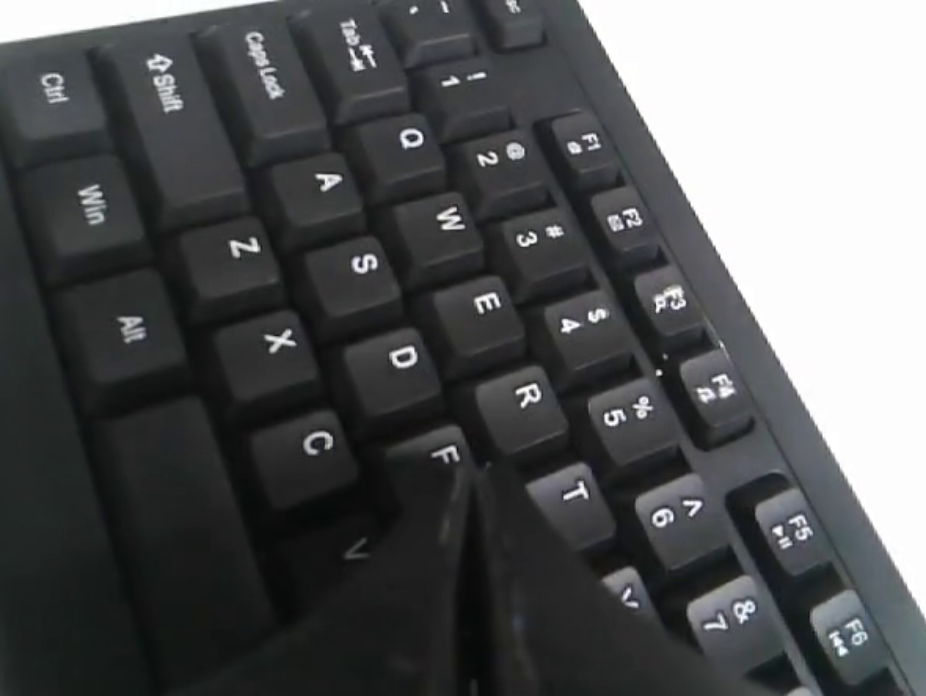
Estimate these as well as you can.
* **left-right and up-down from the gripper's centerline to the keyboard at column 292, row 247:** Left by 3.2 cm, up by 4.1 cm
* **fingertips to the keyboard along approach axis:** 3.9 cm
